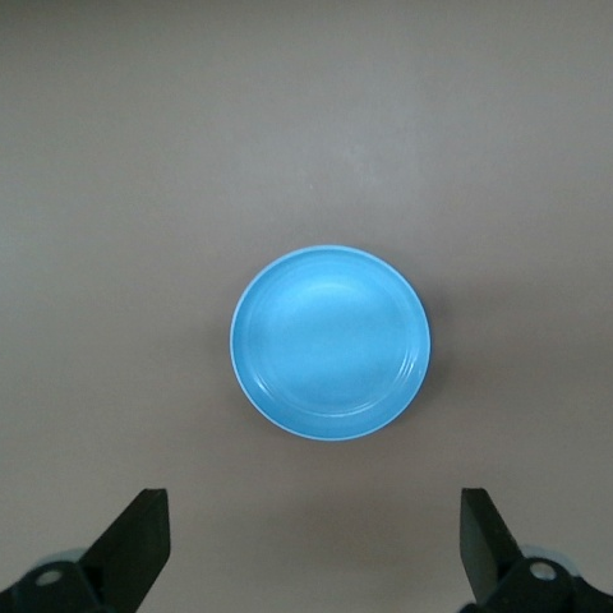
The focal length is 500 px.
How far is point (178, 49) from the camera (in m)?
0.468
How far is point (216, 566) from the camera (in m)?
0.559
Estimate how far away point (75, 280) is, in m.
0.507
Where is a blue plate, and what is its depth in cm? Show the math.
Pixel: (331, 345)
Opposite edges: (260, 273), (400, 413)
Size in the image = √((400 − 260)² + (413 − 273)²) = 198 px
Actual size ≈ 19.7 cm
Depth = focal length × actual size / size in the image = 500 × 19.7 / 198 = 49.7 cm
